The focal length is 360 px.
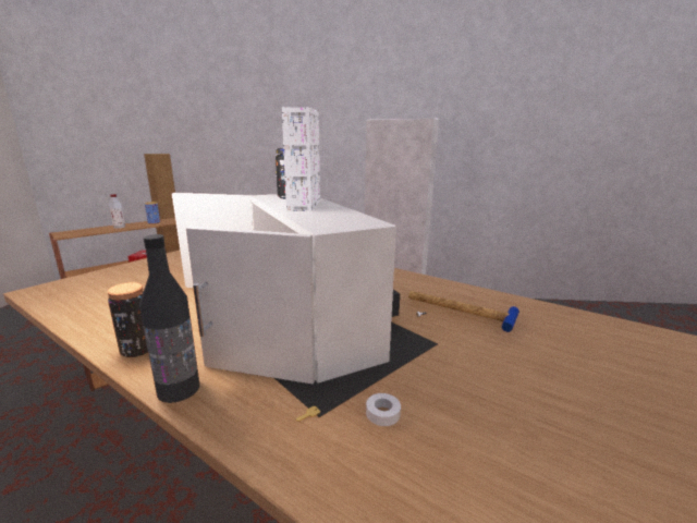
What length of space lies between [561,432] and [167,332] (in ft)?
2.23

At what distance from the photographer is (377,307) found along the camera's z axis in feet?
2.38

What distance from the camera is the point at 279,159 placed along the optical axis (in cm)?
95.0

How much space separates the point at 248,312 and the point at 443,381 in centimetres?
40.8

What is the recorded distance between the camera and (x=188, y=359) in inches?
25.73

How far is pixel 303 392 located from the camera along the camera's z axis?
68.5cm

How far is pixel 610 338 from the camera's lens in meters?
0.89

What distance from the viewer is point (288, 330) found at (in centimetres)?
68.0

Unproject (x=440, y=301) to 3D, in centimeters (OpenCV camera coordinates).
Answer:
(26.4, 11.4, 103.7)

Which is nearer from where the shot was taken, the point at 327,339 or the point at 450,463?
the point at 450,463

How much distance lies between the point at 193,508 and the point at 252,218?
1202 mm

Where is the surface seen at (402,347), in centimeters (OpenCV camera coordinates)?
(12.5, 19.9, 84.0)

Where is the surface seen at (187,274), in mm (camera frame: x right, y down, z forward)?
(-506, 39, 1138)

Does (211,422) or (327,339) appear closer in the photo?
(211,422)

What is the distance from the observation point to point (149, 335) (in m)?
0.61

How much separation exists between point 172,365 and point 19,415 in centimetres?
198.0

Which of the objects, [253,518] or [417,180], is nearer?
[253,518]

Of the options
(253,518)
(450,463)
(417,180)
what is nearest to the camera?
(450,463)

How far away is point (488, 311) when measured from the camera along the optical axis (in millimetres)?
973

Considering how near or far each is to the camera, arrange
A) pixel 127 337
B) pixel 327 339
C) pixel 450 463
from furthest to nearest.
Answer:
pixel 127 337
pixel 327 339
pixel 450 463

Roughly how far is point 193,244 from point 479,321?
2.386ft

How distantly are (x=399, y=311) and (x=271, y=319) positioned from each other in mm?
416

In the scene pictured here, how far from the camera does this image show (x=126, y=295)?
29.33 inches
